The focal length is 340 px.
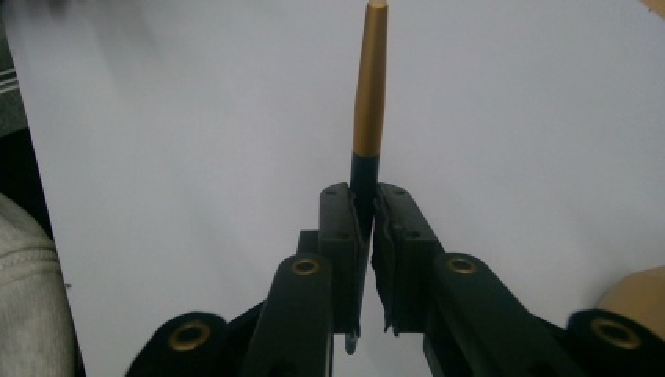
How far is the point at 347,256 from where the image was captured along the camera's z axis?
0.071 metres

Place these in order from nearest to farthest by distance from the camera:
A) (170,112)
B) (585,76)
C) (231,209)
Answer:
(231,209) → (170,112) → (585,76)

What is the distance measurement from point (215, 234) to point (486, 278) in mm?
176

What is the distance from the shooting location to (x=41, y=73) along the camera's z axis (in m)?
0.250

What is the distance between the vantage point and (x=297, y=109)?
0.815 ft

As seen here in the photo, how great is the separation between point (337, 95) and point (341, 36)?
0.060 metres

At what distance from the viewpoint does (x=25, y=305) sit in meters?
0.193

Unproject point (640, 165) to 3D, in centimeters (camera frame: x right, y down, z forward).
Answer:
(22.1, -1.6, 24.2)

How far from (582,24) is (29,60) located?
1.482ft

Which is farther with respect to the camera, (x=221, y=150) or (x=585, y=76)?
(x=585, y=76)

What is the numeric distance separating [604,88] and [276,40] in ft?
0.869

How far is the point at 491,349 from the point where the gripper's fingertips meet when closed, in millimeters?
68

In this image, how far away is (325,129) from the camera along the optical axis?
0.795 ft

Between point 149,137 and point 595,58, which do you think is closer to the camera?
point 149,137

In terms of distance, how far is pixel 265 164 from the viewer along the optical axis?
22.9cm

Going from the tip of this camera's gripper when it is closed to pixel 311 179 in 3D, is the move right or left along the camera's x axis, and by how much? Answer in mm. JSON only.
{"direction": "left", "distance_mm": 22}

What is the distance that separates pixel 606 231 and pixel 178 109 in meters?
0.302

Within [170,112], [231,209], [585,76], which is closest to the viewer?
[231,209]

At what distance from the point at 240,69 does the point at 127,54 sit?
3.49 inches

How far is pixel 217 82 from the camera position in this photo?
254 mm

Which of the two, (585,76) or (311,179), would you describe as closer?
(311,179)

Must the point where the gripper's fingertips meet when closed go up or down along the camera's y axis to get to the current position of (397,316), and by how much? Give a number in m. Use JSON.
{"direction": "down", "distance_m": 0.023}

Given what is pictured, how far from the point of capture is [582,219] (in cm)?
22.3

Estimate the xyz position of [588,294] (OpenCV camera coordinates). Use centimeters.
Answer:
(15.5, 6.4, 20.4)

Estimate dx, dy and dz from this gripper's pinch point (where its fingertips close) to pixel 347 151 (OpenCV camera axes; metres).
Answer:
(0.002, -0.032, 0.124)

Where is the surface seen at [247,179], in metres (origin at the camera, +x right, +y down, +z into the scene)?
(-0.056, -0.005, 0.224)

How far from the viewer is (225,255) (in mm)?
203
